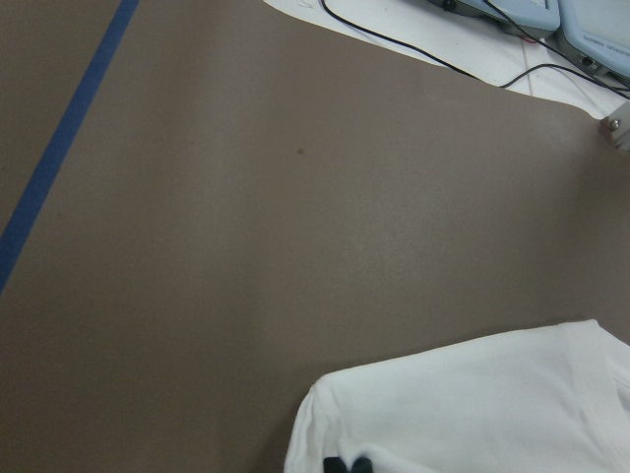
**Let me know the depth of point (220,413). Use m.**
0.20 metres

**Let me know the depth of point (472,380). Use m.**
0.24 metres

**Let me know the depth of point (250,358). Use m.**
0.21 metres

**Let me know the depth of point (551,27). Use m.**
0.58 metres

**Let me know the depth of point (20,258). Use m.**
0.20 metres

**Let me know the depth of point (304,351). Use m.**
0.22 metres

